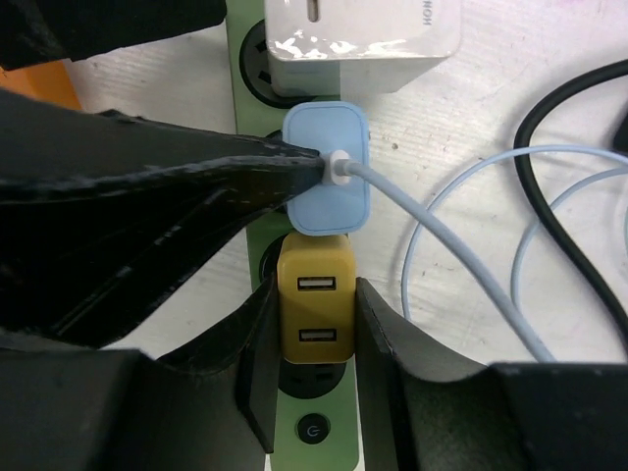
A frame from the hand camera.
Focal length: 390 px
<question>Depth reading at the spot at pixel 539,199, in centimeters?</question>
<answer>Roughly 18.8 cm</answer>
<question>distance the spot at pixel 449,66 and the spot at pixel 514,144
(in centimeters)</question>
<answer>Roughly 4.9 cm</answer>
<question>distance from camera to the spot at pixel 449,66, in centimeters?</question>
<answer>Roughly 18.7 cm</answer>
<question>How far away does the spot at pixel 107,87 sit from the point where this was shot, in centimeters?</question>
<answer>Roughly 18.7 cm</answer>
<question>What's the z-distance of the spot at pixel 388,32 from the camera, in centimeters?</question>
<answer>Roughly 10.4 cm</answer>
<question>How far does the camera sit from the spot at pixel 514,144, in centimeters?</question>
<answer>Roughly 18.5 cm</answer>
